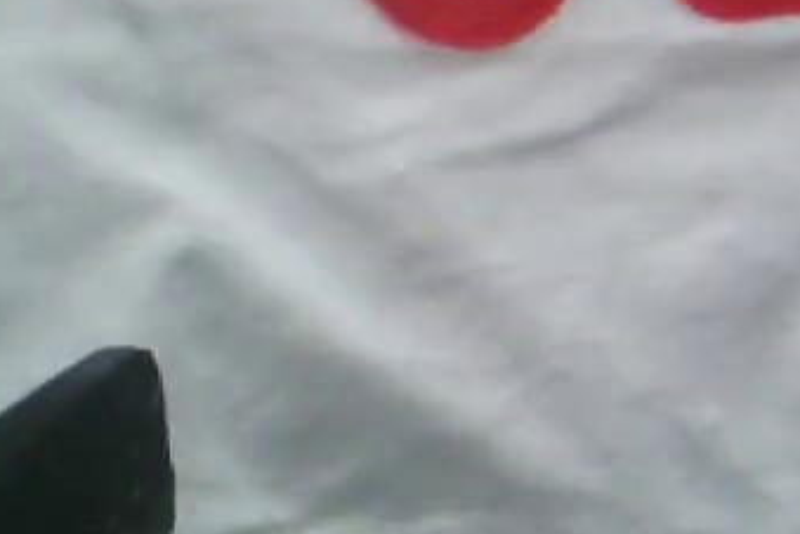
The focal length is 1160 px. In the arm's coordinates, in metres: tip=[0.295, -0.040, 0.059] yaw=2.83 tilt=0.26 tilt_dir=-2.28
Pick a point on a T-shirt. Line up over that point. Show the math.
T-shirt: at (576, 38)
Spot straight below the gripper: (510, 244)
Gap right in the picture ~ 0.010 m
Gap up in the picture ~ 0.036 m
Picture right, in the arm's axes = (cos(yaw), sin(yaw)) = (cos(2.83), sin(2.83)) = (-0.952, 0.307)
Picture up, in the arm's axes = (-sin(yaw), cos(yaw)) = (-0.307, -0.952)
Move = gap right * picture right + gap up * picture up = 0.010 * (-0.952, 0.307) + 0.036 * (-0.307, -0.952) = (-0.021, -0.031) m
Target = tip + move = (0.295, -0.040) + (-0.021, -0.031) = (0.274, -0.071) m
Distance to move = sqrt((-0.021)**2 + (-0.031)**2) = 0.037 m
Lined up already (within 0.02 m)? 0.037 >= 0.02, so no
